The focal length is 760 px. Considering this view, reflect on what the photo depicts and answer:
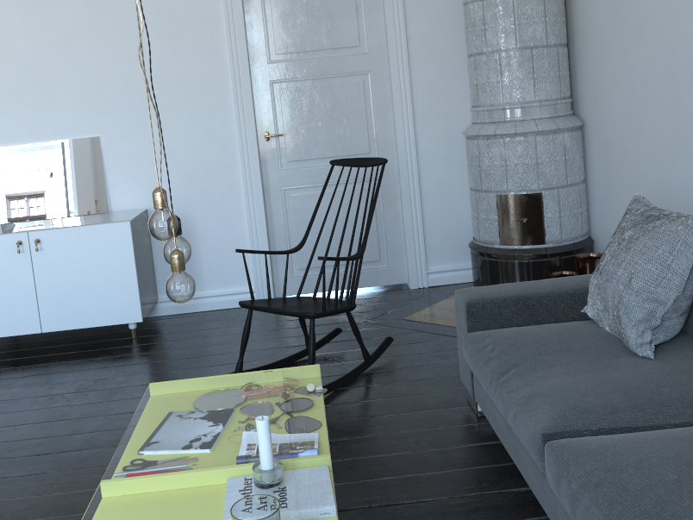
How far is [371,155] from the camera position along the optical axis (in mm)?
5097

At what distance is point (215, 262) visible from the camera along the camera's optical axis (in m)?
5.10

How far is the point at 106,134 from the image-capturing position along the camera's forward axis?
4.87m

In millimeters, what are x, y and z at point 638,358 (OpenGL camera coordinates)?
(952, -315, -2565)

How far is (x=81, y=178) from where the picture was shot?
489 centimetres

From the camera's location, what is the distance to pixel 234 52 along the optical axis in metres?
4.80

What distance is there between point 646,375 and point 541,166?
2.22 m

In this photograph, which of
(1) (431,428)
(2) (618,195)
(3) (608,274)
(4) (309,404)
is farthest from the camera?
(4) (309,404)

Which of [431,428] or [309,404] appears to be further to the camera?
[309,404]

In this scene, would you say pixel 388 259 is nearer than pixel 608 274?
No

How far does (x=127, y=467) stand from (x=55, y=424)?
17.7 feet

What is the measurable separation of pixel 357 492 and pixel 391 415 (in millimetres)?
622

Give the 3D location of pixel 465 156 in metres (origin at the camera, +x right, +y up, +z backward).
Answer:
(0.80, 0.70, -5.09)

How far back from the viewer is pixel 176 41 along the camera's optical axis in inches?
188

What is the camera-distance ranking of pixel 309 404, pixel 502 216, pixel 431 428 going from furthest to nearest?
pixel 309 404 > pixel 502 216 > pixel 431 428

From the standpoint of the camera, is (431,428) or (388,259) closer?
(431,428)

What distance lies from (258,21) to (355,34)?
0.65m

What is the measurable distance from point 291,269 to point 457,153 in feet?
4.48

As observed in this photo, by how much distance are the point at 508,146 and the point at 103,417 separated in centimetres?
265

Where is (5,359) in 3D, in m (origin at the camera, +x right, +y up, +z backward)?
(-2.01, -0.58, -4.51)

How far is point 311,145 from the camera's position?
198 inches

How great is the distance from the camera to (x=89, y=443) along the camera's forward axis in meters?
3.24

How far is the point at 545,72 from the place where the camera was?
4378mm
